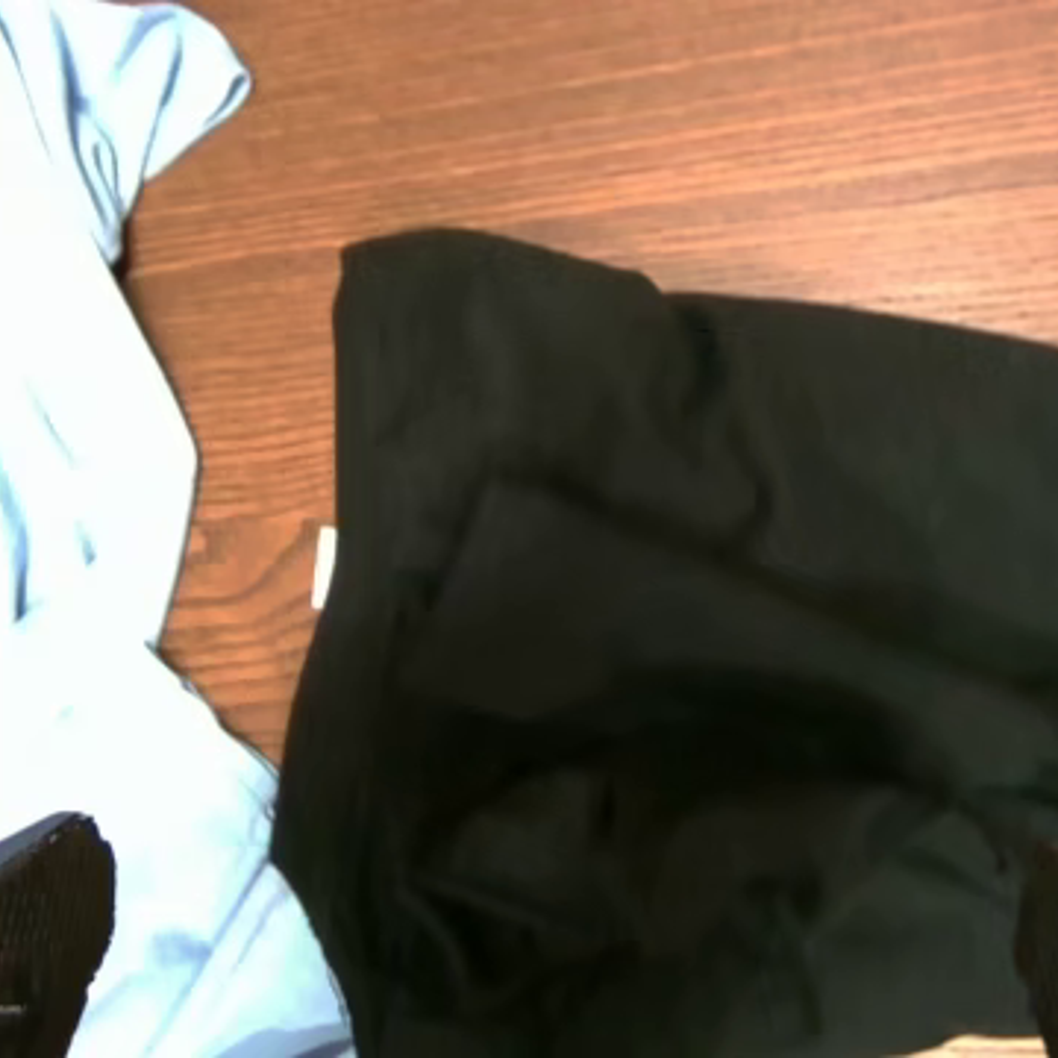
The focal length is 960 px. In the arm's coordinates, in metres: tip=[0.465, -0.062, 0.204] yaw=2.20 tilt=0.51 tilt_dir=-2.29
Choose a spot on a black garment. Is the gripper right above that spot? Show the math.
Black garment: pixel (844, 598)
Going straight down, the gripper lands at: (646, 665)
Gap right in the image ≈ 0.060 m
Gap up in the image ≈ 0.022 m
Image right, in the arm's axes = (cos(yaw), sin(yaw)) = (cos(2.20), sin(2.20)) = (-0.589, 0.808)
Image up, in the arm's axes = (-sin(yaw), cos(yaw)) = (-0.808, -0.589)
Move = gap right × image right + gap up × image up = 0.060 × (-0.589, 0.808) + 0.022 × (-0.808, -0.589) = (-0.053, 0.036) m
Goal = tip + move = (0.465, -0.062) + (-0.053, 0.036) = (0.412, -0.026) m
Distance to move = √((-0.053)² + 0.036²) = 0.064 m
Lined up (within 0.02 m)? 0.064 ≥ 0.02, so no
